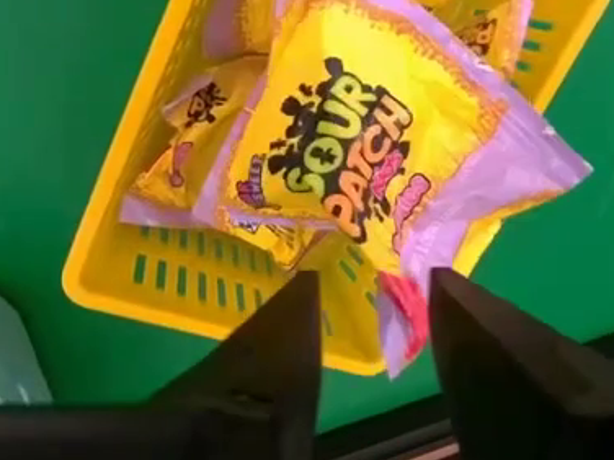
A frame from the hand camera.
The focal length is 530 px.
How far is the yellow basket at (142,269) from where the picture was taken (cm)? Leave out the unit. 16.7
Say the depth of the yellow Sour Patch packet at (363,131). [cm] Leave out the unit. 11.2
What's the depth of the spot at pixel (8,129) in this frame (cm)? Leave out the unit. 17.9
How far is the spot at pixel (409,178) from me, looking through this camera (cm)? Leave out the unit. 11.5
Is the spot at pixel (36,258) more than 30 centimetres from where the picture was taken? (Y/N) N
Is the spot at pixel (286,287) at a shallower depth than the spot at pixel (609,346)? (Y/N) Y
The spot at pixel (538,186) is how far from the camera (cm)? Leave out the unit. 11.5
